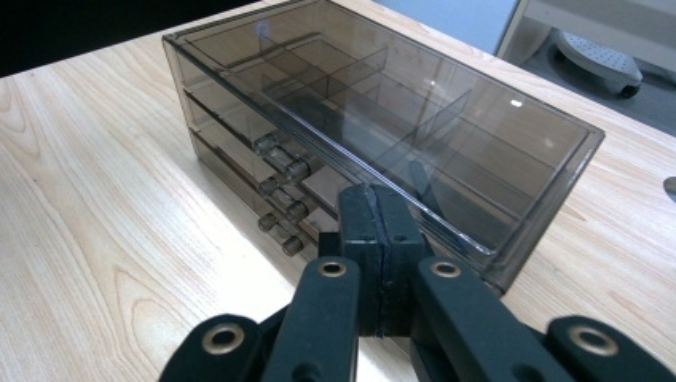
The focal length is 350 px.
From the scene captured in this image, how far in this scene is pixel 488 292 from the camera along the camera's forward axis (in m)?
0.063

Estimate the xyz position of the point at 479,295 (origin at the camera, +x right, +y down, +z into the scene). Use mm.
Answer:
(26, 19, 63)

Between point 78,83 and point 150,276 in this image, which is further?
point 78,83

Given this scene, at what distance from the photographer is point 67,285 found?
8.49 inches

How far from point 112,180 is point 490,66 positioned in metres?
0.425

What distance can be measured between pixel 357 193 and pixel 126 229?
8.22 inches

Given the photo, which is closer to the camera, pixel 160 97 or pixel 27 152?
pixel 27 152

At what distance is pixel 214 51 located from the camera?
235mm

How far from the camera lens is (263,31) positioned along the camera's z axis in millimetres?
257

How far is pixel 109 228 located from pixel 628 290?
36.9 cm

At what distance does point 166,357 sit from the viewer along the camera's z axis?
19.4cm

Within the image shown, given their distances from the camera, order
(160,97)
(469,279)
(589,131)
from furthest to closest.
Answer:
(160,97)
(589,131)
(469,279)

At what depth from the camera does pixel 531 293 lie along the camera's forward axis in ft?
0.769

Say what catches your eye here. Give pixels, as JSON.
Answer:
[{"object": "box", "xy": [383, 96]}]

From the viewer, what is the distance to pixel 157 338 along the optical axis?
0.656ft

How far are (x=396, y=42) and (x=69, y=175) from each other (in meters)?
0.273

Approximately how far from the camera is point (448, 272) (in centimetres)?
7.2

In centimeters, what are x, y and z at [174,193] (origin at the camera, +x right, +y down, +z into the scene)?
(-12.6, 0.2, 26.8)
